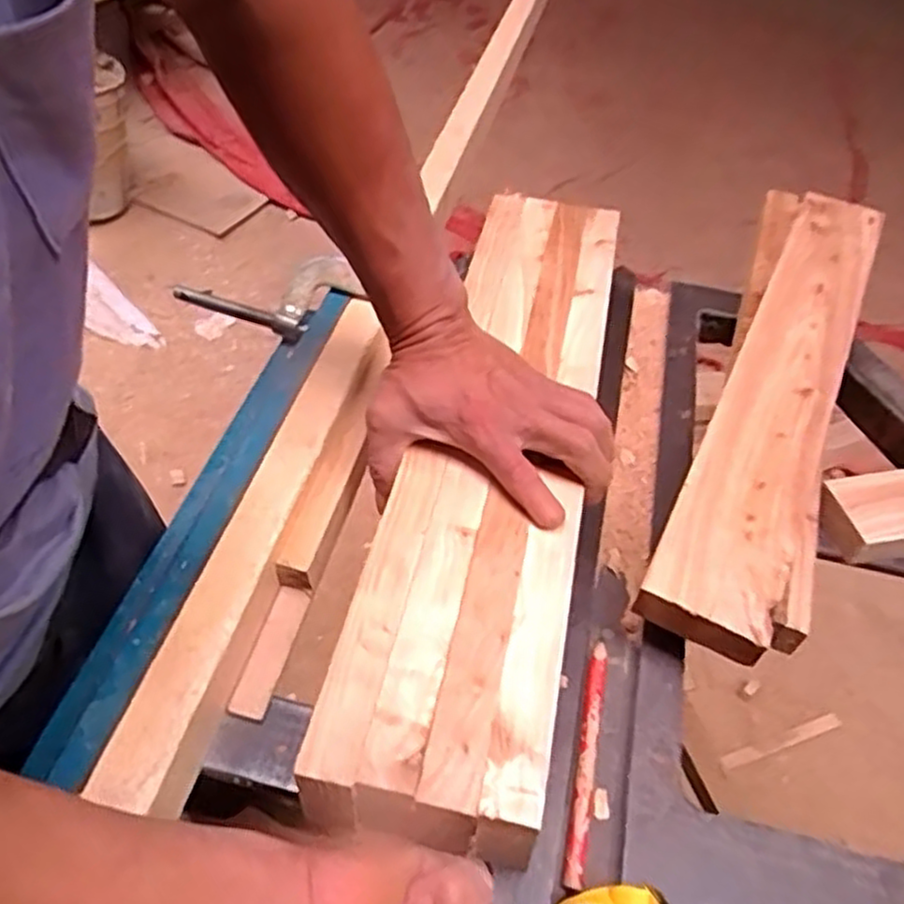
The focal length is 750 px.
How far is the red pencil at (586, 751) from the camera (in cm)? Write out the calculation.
Edges: (601, 642), (571, 890)
Real size parallel to the image plane ≈ 14.5 cm
Apparent size = sqrt((601 - 571)^2 + (890 - 642)^2) = 250 px
Depth = focal length * real size / apparent size = 750 * 14.5 / 250 = 43.5 cm
